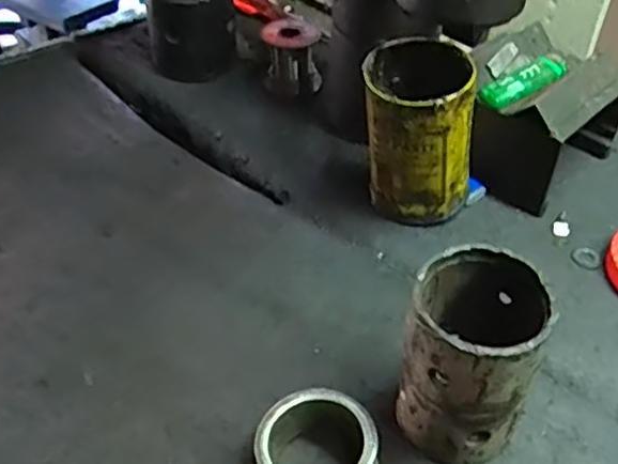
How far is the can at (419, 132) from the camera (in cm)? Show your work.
Opposite edges: (419, 37), (419, 226)
Real span ≈ 13.6 cm
Span in the image = 226 - 37 = 189 px
Focal length ≈ 690 px
Depth = focal length × real span / span in the image = 690 × 13.6 / 189 = 49.7 cm
